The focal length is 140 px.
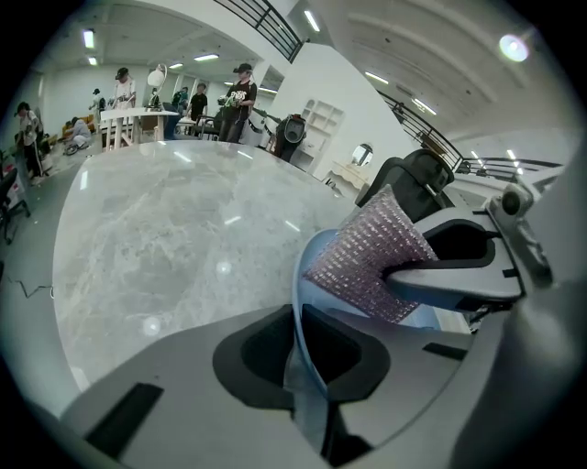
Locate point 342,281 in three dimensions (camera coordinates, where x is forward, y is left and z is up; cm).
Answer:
(11.5, -4.0, -3.9)

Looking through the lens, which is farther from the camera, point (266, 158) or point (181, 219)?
point (266, 158)

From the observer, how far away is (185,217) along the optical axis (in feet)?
0.45

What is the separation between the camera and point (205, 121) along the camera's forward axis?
194.0cm

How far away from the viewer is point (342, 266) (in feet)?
0.37

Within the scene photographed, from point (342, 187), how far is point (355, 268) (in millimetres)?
3310

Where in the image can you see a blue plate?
(299, 311)

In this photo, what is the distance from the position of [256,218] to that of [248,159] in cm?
29.6

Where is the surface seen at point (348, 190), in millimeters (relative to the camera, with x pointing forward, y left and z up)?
(3016, -1193, 1091)

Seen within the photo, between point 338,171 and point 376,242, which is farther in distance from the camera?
point 338,171

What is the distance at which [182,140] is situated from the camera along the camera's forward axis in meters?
0.31

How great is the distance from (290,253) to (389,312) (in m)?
0.13

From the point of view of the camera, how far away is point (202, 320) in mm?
80

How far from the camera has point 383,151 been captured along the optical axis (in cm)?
250.9

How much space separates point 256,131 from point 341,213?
3.26 m

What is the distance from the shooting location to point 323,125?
270.2 centimetres

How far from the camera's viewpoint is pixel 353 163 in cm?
282.4

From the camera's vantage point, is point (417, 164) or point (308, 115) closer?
point (417, 164)
